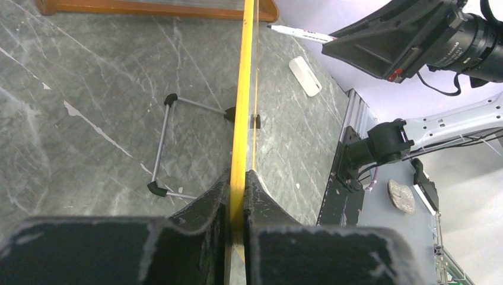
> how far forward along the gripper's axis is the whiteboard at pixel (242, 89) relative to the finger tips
2.5cm
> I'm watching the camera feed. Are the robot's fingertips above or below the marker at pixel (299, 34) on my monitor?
below
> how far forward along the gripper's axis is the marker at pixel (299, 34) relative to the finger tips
21.1cm
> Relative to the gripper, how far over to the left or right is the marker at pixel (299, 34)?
right 6.2cm
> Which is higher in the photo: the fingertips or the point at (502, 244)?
the fingertips
